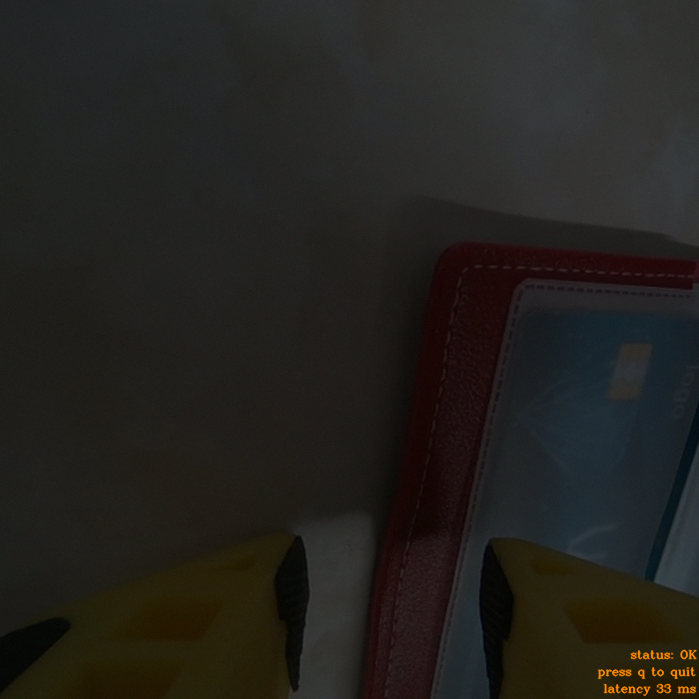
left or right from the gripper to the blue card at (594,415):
right
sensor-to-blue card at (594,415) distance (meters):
0.104
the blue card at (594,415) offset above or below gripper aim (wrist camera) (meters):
0.016 up
